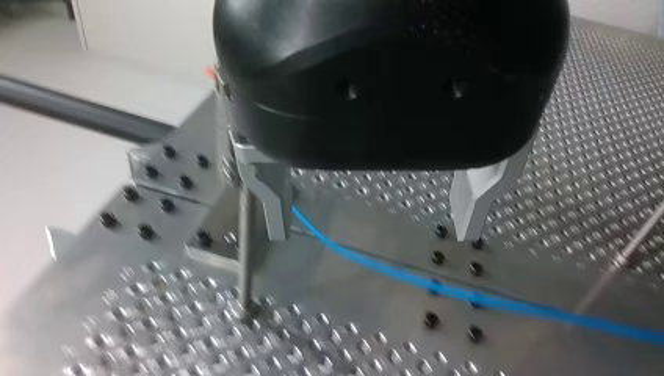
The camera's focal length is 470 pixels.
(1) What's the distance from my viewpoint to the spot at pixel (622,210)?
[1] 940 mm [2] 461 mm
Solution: [2]
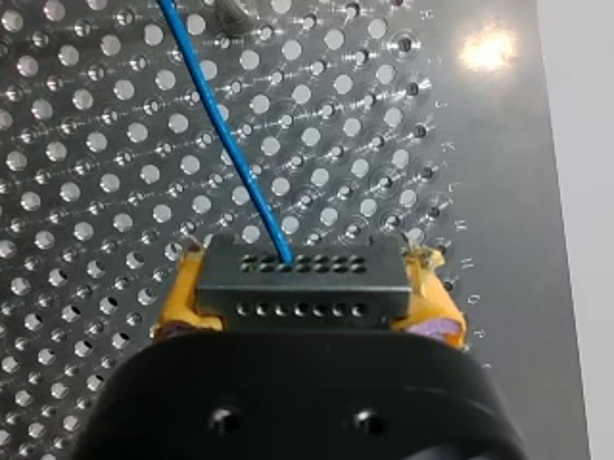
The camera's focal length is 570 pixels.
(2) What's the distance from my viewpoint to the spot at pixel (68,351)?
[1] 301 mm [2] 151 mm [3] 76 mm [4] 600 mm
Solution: [1]
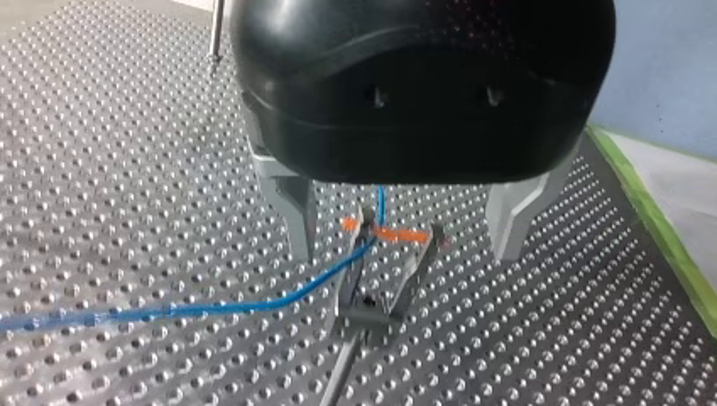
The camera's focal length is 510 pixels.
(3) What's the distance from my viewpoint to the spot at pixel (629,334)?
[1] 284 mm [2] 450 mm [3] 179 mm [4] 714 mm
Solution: [2]
